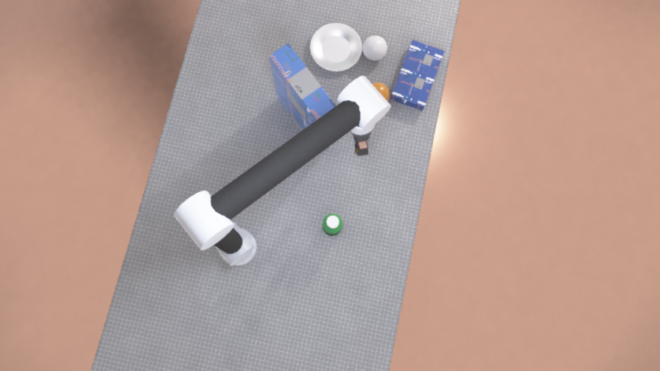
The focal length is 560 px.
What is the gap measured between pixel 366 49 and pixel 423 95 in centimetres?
19.7

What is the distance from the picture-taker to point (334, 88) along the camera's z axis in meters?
1.536

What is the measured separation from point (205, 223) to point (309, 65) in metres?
0.737

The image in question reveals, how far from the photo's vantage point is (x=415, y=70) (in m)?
1.512

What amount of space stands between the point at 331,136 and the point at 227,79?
61.3cm

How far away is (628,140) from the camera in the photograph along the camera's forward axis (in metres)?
2.397

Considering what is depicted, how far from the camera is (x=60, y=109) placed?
2.384 m

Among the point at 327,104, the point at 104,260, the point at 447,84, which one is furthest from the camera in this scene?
the point at 447,84

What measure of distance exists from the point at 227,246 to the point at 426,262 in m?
1.278

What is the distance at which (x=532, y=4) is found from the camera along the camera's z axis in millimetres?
2519

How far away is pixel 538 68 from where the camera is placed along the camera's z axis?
8.063ft

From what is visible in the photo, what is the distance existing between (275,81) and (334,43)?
27.0 centimetres

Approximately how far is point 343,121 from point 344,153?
18.18 inches

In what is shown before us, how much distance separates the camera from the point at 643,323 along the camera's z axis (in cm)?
224.4

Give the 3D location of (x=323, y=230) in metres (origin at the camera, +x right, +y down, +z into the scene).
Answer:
(-0.016, 0.114, 1.425)

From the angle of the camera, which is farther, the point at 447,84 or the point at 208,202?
the point at 447,84

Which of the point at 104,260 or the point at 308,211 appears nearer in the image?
the point at 308,211

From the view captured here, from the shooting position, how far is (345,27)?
5.108 ft

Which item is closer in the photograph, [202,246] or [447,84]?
[202,246]

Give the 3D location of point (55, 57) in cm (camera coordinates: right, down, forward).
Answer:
(-120.0, -56.2, 243.1)

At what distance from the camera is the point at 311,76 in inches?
49.13

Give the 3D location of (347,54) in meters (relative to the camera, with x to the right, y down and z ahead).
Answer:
(0.048, -0.365, 1.553)

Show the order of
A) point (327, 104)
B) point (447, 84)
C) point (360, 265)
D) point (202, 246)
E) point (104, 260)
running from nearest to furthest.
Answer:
point (202, 246)
point (327, 104)
point (360, 265)
point (104, 260)
point (447, 84)
